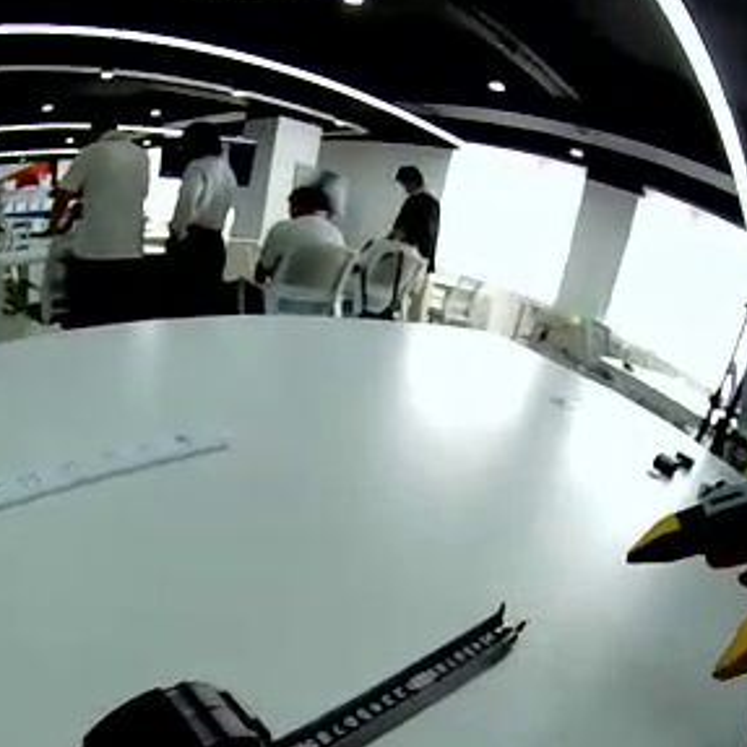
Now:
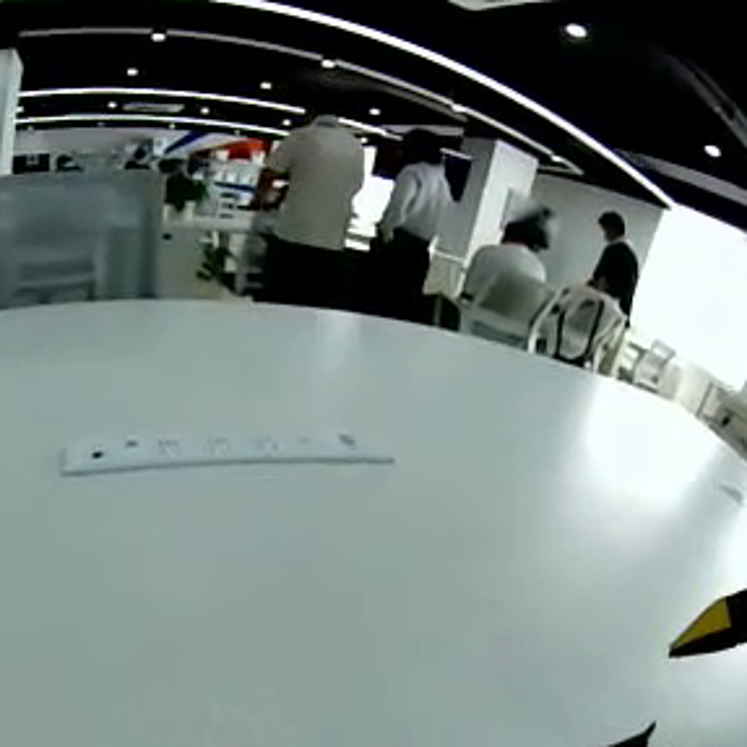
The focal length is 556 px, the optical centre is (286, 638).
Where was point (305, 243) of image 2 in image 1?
[106, 257]
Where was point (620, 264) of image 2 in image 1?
[420, 212]
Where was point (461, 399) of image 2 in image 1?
[277, 376]
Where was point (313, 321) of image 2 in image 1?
[128, 335]
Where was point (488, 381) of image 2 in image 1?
[304, 352]
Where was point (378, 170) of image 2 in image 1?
[164, 171]
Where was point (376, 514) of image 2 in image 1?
[220, 493]
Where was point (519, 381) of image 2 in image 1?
[334, 346]
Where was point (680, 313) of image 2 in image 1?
[483, 245]
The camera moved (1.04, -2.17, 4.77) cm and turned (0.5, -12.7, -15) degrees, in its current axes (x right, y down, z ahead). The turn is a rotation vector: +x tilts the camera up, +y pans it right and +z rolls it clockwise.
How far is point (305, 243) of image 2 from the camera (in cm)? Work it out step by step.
In image 1: (106, 257)
Lens distortion: too large to triangulate
Depth by eye ≈ 232.8 cm
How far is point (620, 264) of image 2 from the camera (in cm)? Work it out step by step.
In image 1: (420, 212)
Lens distortion: too large to triangulate
Depth by eye ≈ 246.0 cm
